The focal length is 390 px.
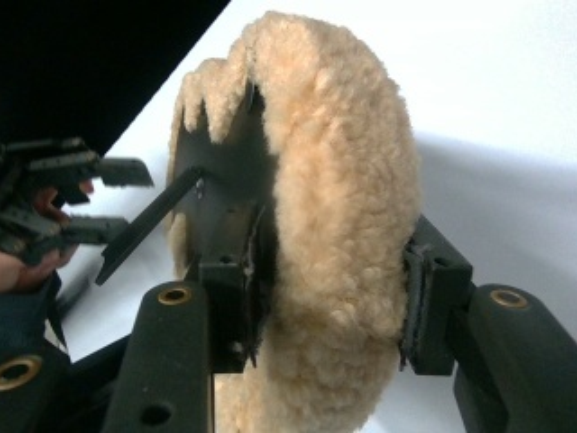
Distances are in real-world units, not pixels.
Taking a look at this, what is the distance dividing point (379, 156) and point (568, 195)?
0.467ft

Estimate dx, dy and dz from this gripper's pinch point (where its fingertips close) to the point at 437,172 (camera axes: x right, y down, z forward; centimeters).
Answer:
(7.6, -3.1, 10.7)

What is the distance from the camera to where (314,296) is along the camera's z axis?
0.265 ft

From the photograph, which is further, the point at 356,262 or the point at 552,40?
the point at 552,40

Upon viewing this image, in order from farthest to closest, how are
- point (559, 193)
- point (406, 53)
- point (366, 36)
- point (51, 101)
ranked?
point (51, 101) → point (366, 36) → point (406, 53) → point (559, 193)

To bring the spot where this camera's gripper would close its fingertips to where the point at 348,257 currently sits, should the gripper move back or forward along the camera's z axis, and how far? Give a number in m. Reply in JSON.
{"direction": "back", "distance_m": 0.034}

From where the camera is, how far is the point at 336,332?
80mm

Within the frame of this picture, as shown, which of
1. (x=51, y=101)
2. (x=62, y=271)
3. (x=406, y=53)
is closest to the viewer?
(x=406, y=53)

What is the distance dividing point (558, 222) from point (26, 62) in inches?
34.10

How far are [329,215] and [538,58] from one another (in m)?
0.211

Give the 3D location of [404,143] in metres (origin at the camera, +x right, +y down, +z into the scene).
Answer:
(0.024, -0.015, 0.082)

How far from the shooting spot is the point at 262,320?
0.089m

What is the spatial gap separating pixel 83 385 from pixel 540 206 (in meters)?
0.191

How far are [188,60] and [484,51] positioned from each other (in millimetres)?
408

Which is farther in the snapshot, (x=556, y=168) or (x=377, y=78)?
(x=556, y=168)

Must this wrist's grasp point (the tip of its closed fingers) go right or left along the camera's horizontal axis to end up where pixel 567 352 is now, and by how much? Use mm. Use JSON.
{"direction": "right", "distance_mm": 34}

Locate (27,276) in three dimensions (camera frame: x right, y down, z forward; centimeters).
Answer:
(-21.8, 5.1, 32.0)

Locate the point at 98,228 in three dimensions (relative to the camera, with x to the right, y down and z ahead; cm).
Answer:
(-12.4, 0.8, 25.1)

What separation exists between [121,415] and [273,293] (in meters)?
0.045

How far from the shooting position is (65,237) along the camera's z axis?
0.838 feet

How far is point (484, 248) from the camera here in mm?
184

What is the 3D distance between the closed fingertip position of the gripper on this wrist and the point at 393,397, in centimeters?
10.3

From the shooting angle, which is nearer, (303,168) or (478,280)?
(303,168)

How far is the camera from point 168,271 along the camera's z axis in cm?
31.3

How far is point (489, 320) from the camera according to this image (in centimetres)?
6.5

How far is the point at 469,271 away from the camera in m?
0.073

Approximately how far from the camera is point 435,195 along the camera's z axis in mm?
212
